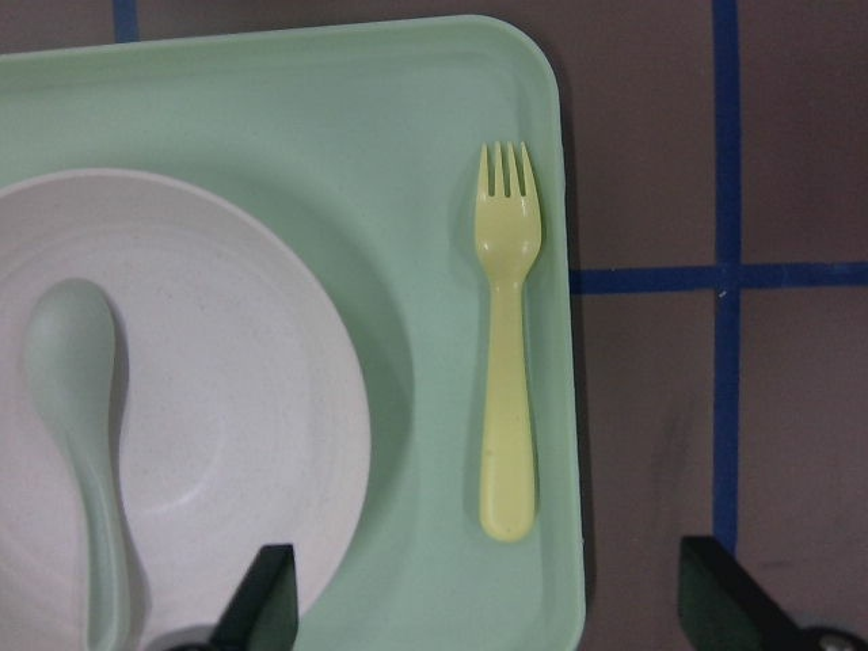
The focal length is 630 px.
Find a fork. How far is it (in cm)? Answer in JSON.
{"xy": [507, 217], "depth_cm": 24.2}
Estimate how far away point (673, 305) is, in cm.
25.0
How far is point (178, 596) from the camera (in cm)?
25.6
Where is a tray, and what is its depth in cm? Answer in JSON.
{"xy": [342, 134], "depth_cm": 25.2}
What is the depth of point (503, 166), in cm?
24.9
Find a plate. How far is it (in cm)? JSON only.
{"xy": [242, 427], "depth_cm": 25.5}
